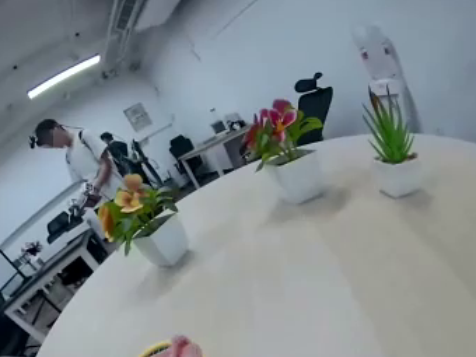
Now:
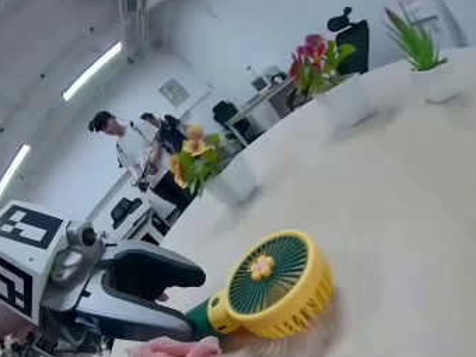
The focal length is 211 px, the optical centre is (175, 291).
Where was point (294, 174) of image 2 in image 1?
[229, 248]
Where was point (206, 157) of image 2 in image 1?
[138, 214]
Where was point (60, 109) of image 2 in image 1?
[22, 106]
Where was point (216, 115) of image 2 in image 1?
[172, 147]
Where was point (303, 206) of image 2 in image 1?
[229, 297]
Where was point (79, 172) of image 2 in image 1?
[24, 175]
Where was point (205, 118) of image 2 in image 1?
[160, 148]
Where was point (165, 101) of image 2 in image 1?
[127, 123]
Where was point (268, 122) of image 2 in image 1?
[218, 164]
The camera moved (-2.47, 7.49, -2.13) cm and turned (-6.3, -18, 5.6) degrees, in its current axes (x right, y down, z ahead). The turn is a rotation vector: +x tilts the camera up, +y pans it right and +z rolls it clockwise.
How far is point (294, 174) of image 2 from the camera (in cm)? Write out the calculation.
In image 1: (229, 248)
Lens distortion: too large to triangulate
Depth by eye: about 27.6 cm
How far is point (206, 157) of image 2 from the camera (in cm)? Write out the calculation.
In image 1: (138, 214)
Lens distortion: too large to triangulate
Depth by eye: about 30.3 cm
